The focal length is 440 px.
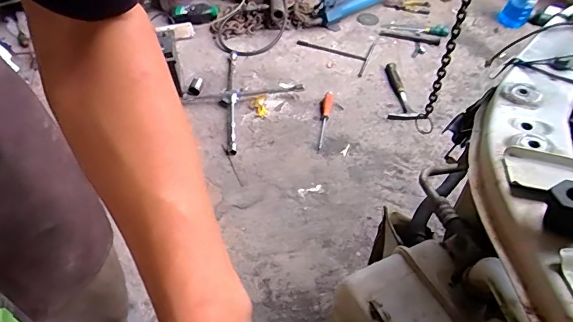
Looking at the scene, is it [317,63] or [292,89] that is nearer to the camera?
[292,89]

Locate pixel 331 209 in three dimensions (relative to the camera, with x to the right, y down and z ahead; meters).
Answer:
(0.133, 0.142, 1.307)

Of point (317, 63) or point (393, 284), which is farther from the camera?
point (317, 63)

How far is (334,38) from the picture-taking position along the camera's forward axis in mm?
1982

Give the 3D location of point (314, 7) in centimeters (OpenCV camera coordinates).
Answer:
(13.4, -72.4, 209.1)

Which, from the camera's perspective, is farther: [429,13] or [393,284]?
[429,13]

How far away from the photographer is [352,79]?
69.52 inches

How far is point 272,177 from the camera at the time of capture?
4.647ft

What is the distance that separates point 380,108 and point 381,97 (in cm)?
6.3

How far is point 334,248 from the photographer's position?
1208 mm

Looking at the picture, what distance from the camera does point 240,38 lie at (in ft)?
6.60

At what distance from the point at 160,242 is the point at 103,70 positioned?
10.2 cm

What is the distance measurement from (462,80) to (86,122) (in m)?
1.63

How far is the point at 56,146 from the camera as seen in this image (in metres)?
0.50

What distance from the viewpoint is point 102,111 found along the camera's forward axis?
251mm

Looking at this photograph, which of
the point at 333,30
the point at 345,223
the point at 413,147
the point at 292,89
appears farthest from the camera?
the point at 333,30

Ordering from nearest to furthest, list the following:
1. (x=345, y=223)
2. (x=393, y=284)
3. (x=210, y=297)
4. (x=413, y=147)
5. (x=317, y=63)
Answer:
(x=210, y=297) → (x=393, y=284) → (x=345, y=223) → (x=413, y=147) → (x=317, y=63)

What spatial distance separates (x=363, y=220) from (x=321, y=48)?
37.17 inches

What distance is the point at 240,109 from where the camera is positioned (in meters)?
1.65

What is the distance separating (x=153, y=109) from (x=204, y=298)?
11.0 cm

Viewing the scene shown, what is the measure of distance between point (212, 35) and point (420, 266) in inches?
68.94

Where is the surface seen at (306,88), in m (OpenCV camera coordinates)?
(0.077, -0.280, 1.697)

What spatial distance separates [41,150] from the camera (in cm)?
47.6
